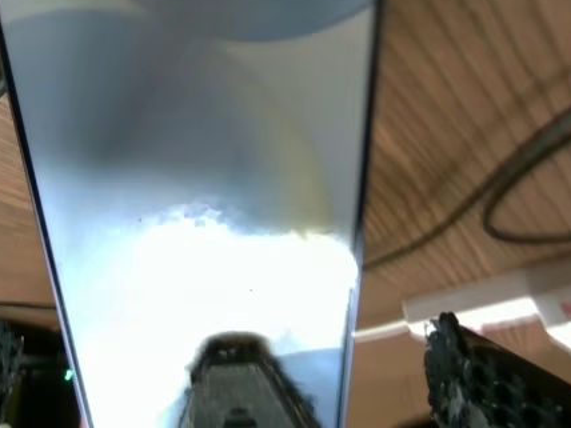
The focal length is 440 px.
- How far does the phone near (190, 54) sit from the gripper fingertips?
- 0.06 meters
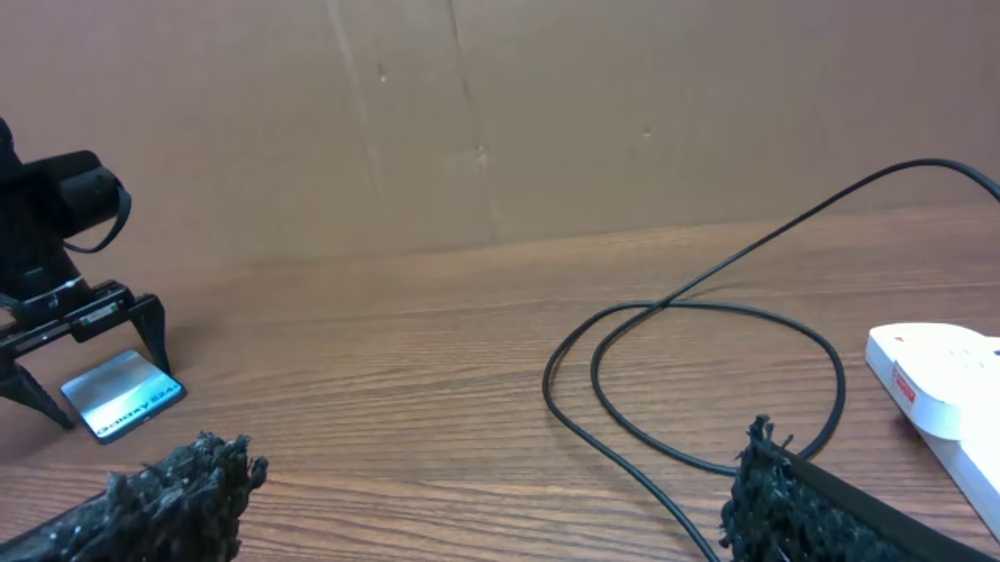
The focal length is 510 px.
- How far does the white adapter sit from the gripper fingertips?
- 0.29 meters
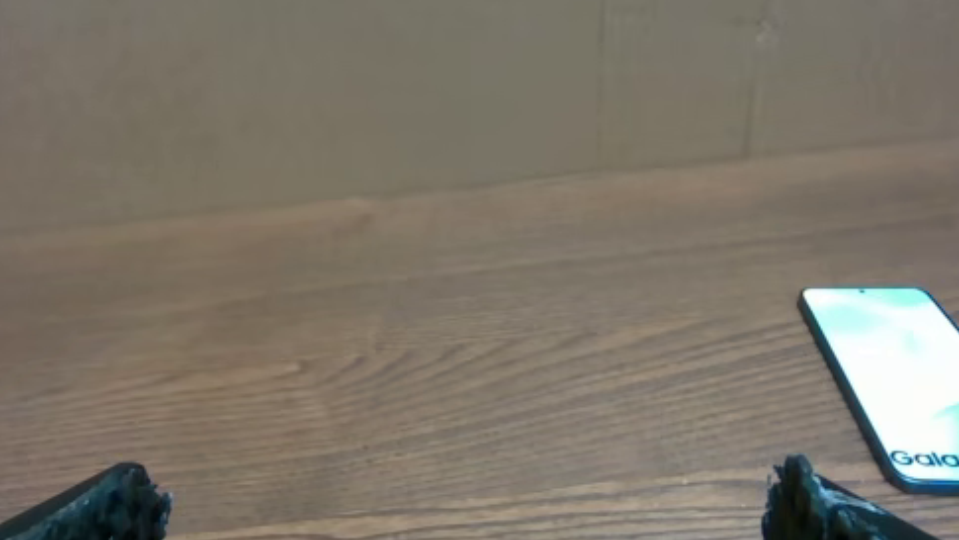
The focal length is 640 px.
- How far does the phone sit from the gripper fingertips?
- 0.32 meters
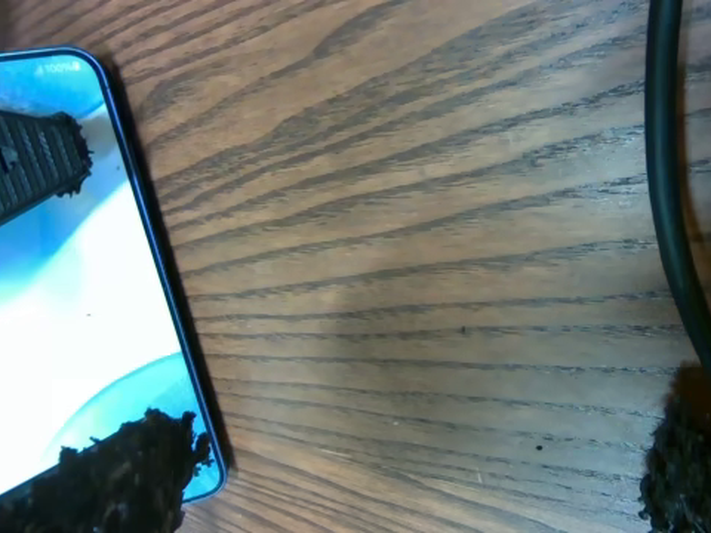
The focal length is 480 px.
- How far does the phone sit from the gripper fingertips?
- 0.15 meters
